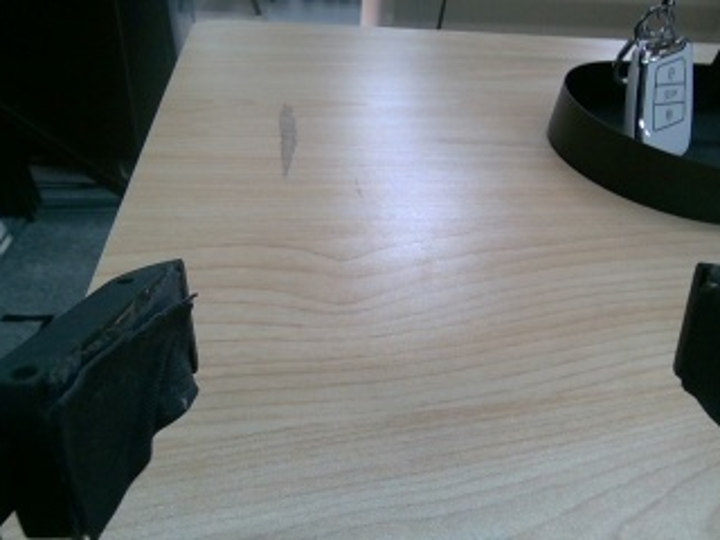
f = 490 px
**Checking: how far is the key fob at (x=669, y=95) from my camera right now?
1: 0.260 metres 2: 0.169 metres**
1

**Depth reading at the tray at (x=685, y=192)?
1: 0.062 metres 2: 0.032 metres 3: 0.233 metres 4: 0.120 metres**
3

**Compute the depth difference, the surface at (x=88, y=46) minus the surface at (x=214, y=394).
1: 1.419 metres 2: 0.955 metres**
2

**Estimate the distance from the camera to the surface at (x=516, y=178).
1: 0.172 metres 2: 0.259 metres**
2

